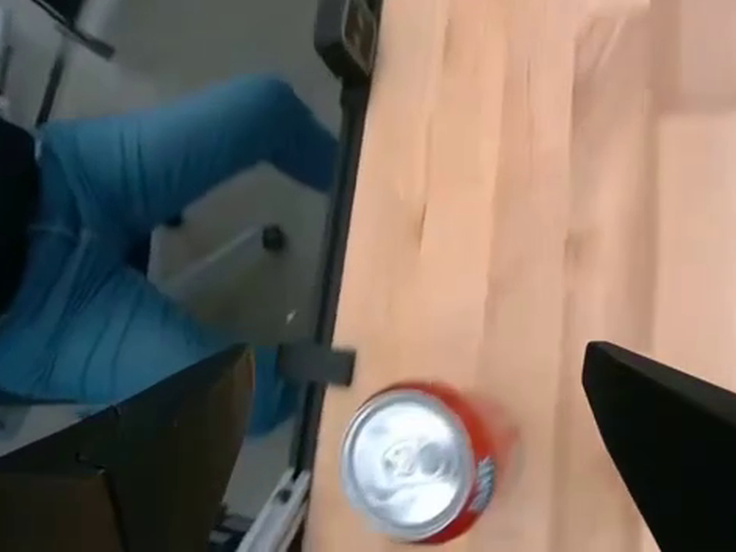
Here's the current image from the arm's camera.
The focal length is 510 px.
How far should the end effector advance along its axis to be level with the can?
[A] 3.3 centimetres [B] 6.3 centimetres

B

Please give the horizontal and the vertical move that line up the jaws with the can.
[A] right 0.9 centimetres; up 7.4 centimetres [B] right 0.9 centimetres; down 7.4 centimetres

B

